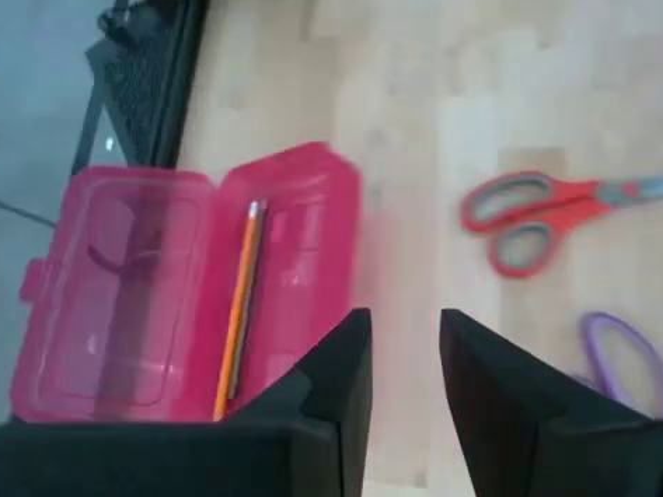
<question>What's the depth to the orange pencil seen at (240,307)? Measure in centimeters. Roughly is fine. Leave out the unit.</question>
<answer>37</answer>
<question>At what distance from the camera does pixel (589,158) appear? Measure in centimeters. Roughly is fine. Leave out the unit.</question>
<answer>32</answer>
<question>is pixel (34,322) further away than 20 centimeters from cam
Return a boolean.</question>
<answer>True</answer>
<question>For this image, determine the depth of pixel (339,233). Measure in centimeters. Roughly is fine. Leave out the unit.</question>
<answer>30</answer>
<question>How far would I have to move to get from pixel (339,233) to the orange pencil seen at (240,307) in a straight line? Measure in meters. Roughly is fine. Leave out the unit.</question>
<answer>0.12</answer>
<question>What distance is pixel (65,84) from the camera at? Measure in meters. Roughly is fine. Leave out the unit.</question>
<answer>1.83</answer>
